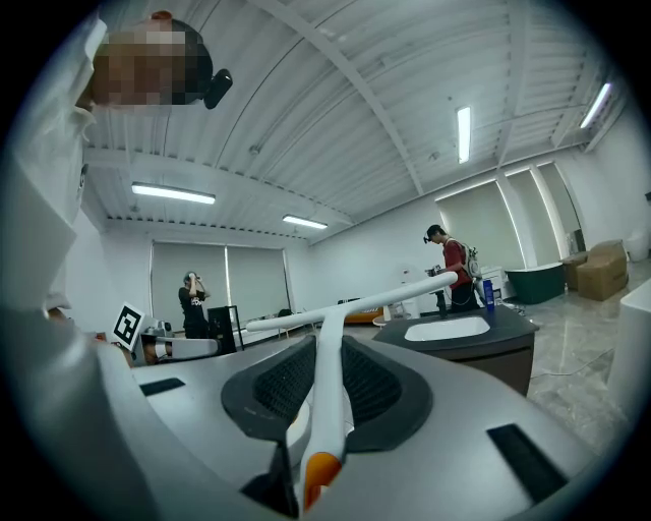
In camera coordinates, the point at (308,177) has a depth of 2.42 m.
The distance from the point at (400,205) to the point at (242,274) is 4.55 m.
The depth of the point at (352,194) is 3.20 m.
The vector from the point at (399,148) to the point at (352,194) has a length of 1.51 m.
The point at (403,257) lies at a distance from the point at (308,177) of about 2.85 m.
